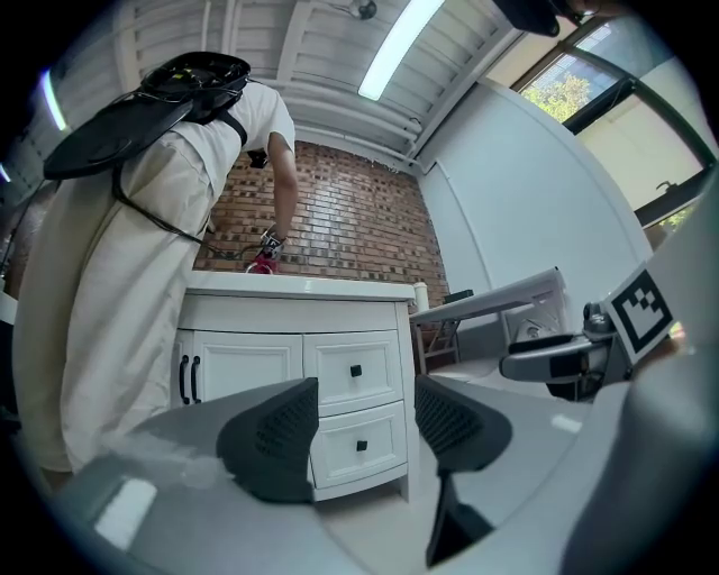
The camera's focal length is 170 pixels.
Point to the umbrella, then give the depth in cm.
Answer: I can't tell, because I don't see any umbrella.
Is pixel column 331, row 135 set back farther from the camera than the white panelled vanity cabinet at column 248, row 361? Reply YES or NO.
Answer: YES.
